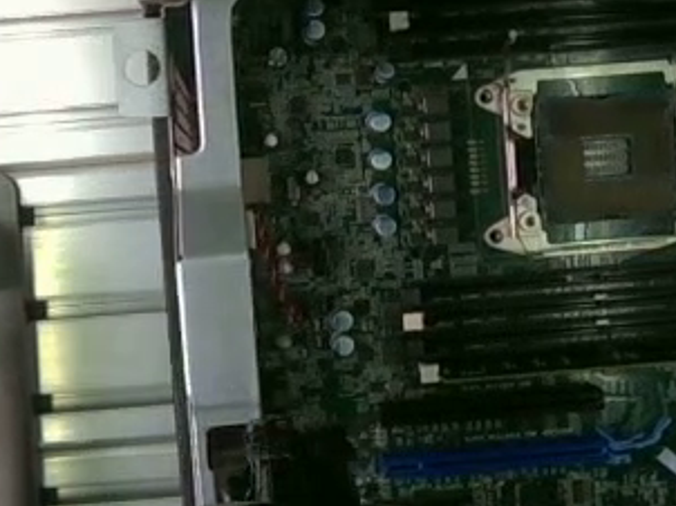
Question: What's the range from the camera to the empty processor socket at (594, 160)?
Answer: 36.4 centimetres.

Question: Calculate the distance from the surface at (157, 34) to the empty processor socket at (594, 160).
Answer: 21.2 centimetres.

Question: Which is closer to the camera if you compare the surface at (157, 34) and the surface at (670, 287)?
Answer: The surface at (157, 34).

Question: More than 80 centimetres between the camera and the surface at (430, 23)? Answer yes or no.
Answer: No.

Question: From this vantage point, how far off is the surface at (339, 245)?
Answer: 35.6 centimetres.

Question: How far from the camera would you say the surface at (330, 160) is?
Answer: 35.4 centimetres.

Question: Please report the distance between the lens and the surface at (146, 90).
Answer: 21.3 centimetres.

